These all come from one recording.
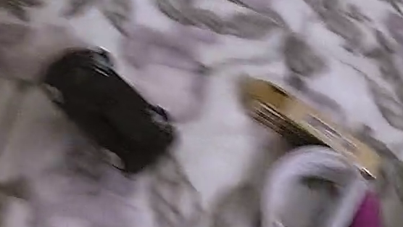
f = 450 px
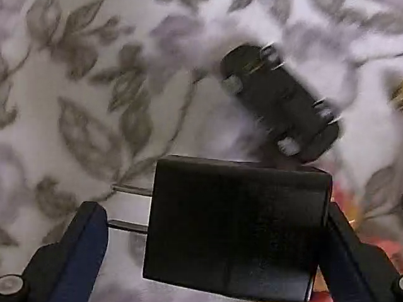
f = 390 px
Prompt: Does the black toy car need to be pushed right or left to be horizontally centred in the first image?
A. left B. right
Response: B. right

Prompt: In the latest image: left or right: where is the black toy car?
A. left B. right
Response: B. right

